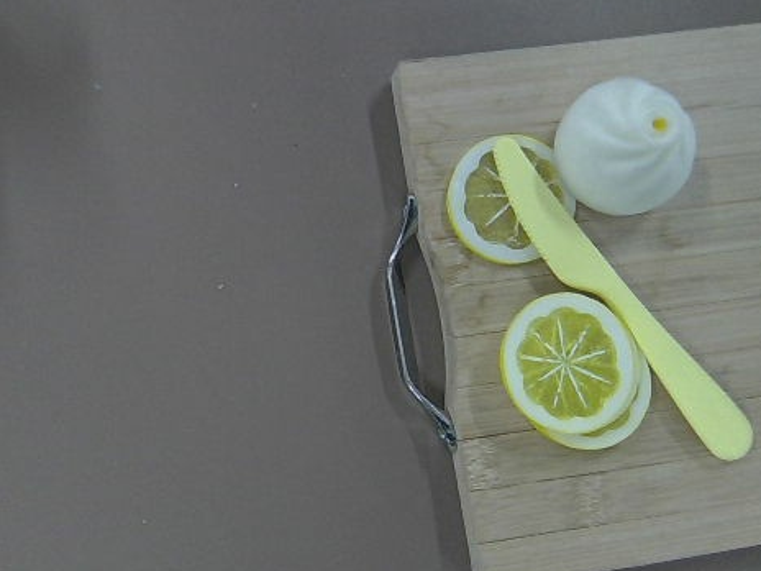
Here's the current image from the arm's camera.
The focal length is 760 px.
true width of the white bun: 0.057 m
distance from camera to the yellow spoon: 0.333 m
